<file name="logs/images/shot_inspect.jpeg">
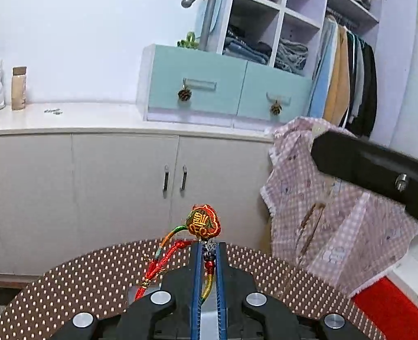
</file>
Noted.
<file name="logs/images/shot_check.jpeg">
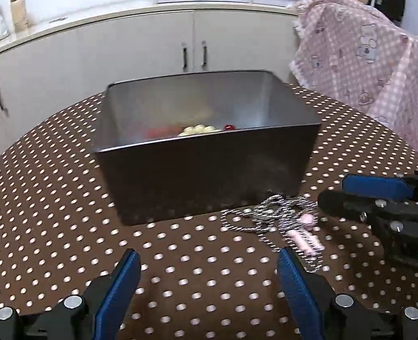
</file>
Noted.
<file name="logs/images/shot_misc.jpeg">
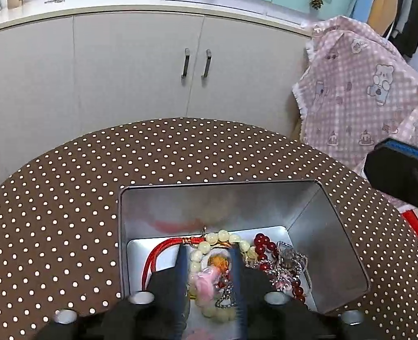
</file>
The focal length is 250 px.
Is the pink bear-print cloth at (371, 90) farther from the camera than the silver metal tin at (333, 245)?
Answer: yes
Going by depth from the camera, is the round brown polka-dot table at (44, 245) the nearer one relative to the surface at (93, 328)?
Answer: no
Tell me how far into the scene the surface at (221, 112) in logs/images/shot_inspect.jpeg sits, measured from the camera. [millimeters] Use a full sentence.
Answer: As far as I can tell, the surface at (221, 112) in logs/images/shot_inspect.jpeg is 997 millimetres from the camera.
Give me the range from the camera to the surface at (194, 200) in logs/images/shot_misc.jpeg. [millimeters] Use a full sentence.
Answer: Looking through the camera, the surface at (194, 200) in logs/images/shot_misc.jpeg is about 161 millimetres away.
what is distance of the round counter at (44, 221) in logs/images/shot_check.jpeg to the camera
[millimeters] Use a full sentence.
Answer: The distance from the camera to the round counter at (44, 221) in logs/images/shot_check.jpeg is 165 millimetres.
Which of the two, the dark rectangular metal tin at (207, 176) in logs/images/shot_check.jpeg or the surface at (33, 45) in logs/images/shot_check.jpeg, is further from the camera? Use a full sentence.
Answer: Comparing how far the dark rectangular metal tin at (207, 176) in logs/images/shot_check.jpeg and the surface at (33, 45) in logs/images/shot_check.jpeg are from the camera, the farther is the surface at (33, 45) in logs/images/shot_check.jpeg.
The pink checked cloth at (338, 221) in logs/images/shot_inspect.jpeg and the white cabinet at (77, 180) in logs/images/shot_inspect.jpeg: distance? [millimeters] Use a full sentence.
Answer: The Euclidean distance from the pink checked cloth at (338, 221) in logs/images/shot_inspect.jpeg to the white cabinet at (77, 180) in logs/images/shot_inspect.jpeg measures 902 millimetres.
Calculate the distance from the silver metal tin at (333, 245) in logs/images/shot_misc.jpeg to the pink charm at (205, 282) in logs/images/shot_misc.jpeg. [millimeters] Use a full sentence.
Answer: The silver metal tin at (333, 245) in logs/images/shot_misc.jpeg and the pink charm at (205, 282) in logs/images/shot_misc.jpeg are 94 millimetres apart.
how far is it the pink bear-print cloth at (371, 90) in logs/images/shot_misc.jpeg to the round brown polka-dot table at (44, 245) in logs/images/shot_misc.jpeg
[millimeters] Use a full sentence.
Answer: In the real scene, the pink bear-print cloth at (371, 90) in logs/images/shot_misc.jpeg and the round brown polka-dot table at (44, 245) in logs/images/shot_misc.jpeg are separated by 849 millimetres, point to point.
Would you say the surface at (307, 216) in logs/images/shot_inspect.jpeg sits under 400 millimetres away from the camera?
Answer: no
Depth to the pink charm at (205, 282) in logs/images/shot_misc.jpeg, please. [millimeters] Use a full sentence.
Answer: Relative to the camera, the pink charm at (205, 282) in logs/images/shot_misc.jpeg sits at a depth of 163 millimetres.
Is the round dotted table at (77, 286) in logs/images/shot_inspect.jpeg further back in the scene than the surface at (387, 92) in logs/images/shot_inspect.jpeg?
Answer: no
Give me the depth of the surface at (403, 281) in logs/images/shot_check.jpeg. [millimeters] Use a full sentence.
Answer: Looking through the camera, the surface at (403, 281) in logs/images/shot_check.jpeg is about 133 millimetres away.
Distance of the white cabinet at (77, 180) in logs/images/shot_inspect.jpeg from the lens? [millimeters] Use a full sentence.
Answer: The camera sees the white cabinet at (77, 180) in logs/images/shot_inspect.jpeg at a depth of 795 millimetres.
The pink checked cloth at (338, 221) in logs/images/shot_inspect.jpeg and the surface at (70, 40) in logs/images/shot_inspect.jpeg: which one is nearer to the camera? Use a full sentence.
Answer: Checking the pink checked cloth at (338, 221) in logs/images/shot_inspect.jpeg against the surface at (70, 40) in logs/images/shot_inspect.jpeg, the one with less depth is the pink checked cloth at (338, 221) in logs/images/shot_inspect.jpeg.
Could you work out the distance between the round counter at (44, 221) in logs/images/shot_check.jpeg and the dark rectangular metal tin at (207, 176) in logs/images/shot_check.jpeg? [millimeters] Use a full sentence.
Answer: The direct distance between the round counter at (44, 221) in logs/images/shot_check.jpeg and the dark rectangular metal tin at (207, 176) in logs/images/shot_check.jpeg works out to 133 millimetres.
